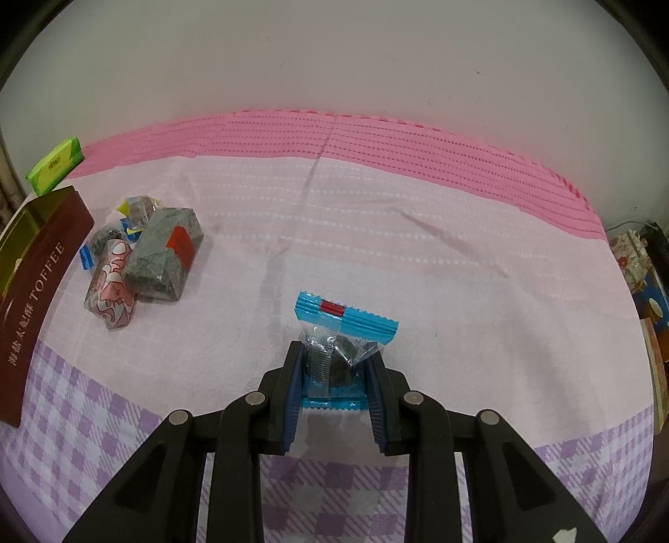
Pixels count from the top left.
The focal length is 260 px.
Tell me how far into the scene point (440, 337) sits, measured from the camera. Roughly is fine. Around 14cm.
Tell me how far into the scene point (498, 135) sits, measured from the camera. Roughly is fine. Around 29cm.
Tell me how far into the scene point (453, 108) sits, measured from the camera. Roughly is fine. Around 28cm.
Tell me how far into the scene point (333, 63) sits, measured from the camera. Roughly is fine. Around 26cm.
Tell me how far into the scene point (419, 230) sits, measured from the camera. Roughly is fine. Around 19cm.
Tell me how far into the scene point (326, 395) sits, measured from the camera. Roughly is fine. Around 10cm.
